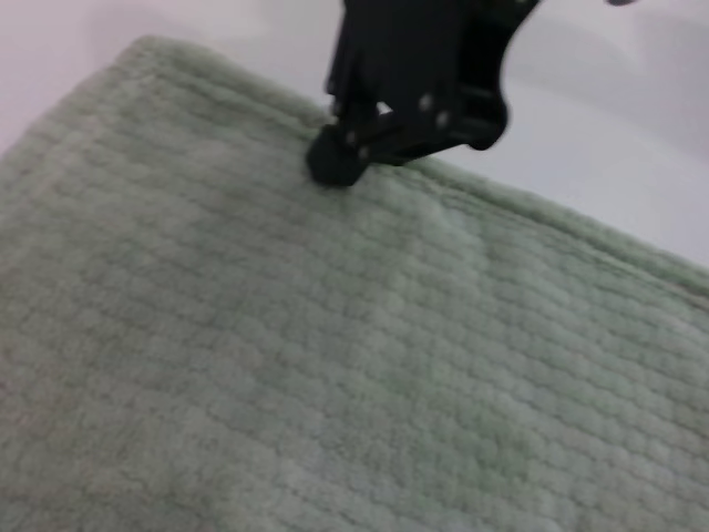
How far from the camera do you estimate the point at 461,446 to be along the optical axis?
22.4 centimetres

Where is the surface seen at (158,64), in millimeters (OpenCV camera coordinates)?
(-79, -86, 286)

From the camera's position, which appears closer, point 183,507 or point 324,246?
point 183,507

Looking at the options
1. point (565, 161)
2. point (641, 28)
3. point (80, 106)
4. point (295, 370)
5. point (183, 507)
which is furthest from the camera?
point (641, 28)

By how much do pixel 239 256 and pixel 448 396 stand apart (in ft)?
0.295

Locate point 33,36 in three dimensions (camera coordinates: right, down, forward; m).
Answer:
(-0.135, -0.101, 0.294)

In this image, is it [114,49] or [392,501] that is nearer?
[392,501]

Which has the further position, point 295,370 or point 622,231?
point 622,231

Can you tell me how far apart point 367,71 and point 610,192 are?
144mm

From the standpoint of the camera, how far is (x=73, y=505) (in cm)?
19.2

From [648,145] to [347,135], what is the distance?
173 mm

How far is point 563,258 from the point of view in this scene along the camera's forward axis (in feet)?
0.903

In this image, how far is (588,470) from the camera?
22.8cm

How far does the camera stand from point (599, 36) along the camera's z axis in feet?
1.250

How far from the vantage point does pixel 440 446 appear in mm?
222

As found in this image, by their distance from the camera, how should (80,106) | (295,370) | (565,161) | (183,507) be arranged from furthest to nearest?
(565,161)
(80,106)
(295,370)
(183,507)

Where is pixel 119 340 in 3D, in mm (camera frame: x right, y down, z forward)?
(-74, 24, 222)

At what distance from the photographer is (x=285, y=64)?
1.037 feet

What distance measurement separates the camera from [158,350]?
0.222 meters

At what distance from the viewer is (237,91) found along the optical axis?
0.288 metres

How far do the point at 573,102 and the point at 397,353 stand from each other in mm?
183

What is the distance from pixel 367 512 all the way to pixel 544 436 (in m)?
0.068

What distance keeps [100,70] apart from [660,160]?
0.261 metres
